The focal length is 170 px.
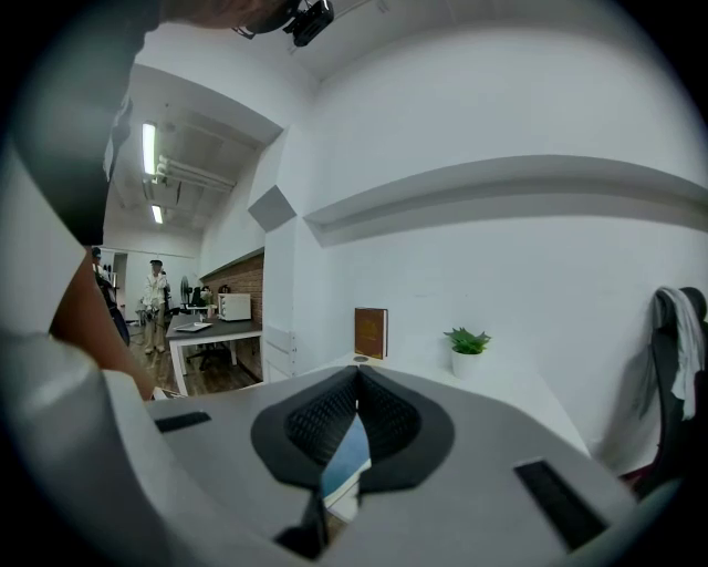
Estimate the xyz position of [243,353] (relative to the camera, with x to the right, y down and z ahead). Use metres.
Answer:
(-1.425, 0.889, 1.780)

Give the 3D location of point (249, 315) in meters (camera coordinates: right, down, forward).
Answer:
(-1.105, 0.326, 1.529)

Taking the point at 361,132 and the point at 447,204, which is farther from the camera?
the point at 361,132

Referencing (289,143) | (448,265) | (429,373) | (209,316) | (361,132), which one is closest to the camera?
(429,373)

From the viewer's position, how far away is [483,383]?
16.47 inches

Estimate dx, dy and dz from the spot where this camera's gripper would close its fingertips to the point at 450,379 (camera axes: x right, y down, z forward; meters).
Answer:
(0.333, 0.281, 0.384)

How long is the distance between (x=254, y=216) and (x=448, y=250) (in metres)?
1.193

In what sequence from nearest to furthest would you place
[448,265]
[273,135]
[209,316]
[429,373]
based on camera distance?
[429,373], [448,265], [273,135], [209,316]

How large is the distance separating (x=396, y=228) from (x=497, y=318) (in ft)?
1.822

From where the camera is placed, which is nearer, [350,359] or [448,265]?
[448,265]

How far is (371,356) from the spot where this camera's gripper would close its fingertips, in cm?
69.3

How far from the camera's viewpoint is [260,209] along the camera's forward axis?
94.1 centimetres

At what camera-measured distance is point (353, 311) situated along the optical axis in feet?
2.804

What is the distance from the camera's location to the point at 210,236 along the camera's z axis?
2.917 meters

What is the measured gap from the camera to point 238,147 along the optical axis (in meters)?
1.753

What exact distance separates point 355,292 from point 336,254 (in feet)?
0.844

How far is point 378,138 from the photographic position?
0.620 meters

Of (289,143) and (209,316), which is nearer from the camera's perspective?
(289,143)

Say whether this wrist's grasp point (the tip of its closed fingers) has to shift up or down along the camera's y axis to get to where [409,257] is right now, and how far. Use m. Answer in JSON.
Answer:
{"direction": "up", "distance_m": 0.165}

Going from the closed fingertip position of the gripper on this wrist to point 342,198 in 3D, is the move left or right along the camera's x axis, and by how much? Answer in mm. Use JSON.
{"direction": "left", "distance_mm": 61}

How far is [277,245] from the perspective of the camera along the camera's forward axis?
0.985 meters

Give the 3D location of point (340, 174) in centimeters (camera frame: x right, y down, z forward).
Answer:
(-8.3, -53.8, 73.9)

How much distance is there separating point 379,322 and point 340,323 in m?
0.268

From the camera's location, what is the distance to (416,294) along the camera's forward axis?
67.7 centimetres

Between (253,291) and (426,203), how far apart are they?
1752 mm

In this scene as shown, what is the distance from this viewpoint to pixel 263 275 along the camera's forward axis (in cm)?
106.8

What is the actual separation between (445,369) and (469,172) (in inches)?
29.34
